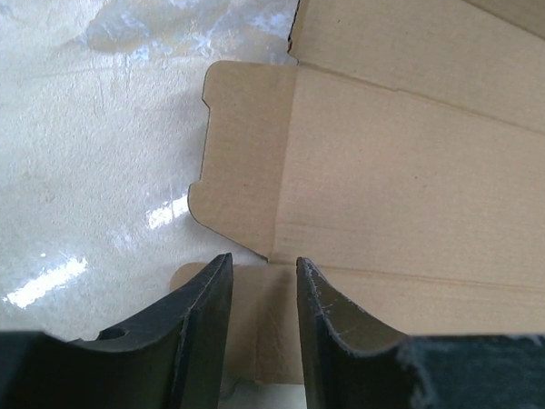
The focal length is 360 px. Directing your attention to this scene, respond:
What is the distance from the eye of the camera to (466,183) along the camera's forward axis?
0.19m

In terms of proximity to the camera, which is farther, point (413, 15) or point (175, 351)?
point (413, 15)

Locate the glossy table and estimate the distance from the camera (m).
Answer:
(97, 150), 0.151 m

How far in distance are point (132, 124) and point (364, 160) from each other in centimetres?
10.9

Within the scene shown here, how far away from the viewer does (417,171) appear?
7.10 inches

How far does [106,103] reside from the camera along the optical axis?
0.16 metres

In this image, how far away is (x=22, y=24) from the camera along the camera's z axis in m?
0.15

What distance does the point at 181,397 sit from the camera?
2.87 inches

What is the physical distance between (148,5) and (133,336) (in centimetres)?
15.8

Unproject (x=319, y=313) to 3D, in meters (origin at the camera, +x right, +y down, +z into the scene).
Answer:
(0.012, 0.027, 0.087)

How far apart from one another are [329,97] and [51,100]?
122 millimetres

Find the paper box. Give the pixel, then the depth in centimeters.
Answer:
[414,187], 17.9 centimeters

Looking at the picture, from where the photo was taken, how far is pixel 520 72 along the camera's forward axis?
0.640 feet

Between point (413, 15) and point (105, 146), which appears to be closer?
point (105, 146)

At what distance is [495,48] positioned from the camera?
7.44 inches

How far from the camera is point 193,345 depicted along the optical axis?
0.271 ft

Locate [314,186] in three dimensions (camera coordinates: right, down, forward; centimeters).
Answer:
(2.0, -0.8, 16.5)

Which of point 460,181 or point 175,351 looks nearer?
point 175,351

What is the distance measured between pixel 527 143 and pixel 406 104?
0.09 metres
